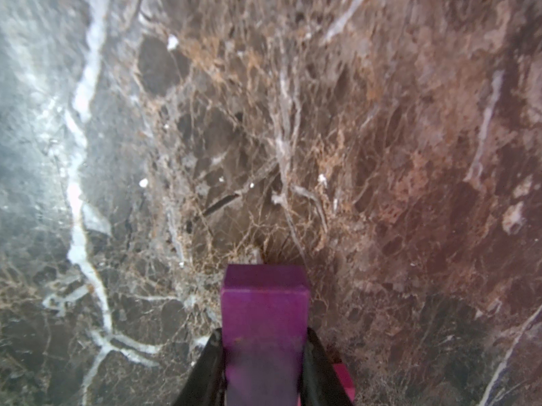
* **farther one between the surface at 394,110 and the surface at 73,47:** the surface at 394,110
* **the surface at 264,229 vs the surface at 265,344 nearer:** the surface at 265,344
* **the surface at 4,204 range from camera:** 0.080 metres
